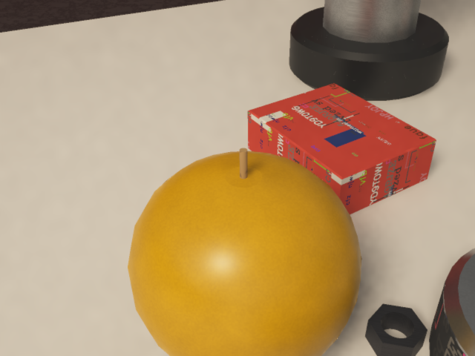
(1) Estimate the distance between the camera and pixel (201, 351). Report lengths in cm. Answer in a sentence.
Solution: Along the camera's viewing axis, pixel (201, 351) is 16.1 cm out.
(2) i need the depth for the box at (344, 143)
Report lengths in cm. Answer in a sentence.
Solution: The distance between the camera and the box at (344, 143) comes out to 27.9 cm.
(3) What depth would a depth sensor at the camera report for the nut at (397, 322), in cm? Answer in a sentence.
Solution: Along the camera's viewing axis, the nut at (397, 322) is 21.2 cm out.
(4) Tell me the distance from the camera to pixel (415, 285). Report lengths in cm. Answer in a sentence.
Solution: The camera is separated from pixel (415, 285) by 23.3 cm.
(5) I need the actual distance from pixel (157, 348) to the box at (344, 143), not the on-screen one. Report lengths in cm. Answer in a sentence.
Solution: A string stretched from pixel (157, 348) to the box at (344, 143) would measure 14.1 cm.
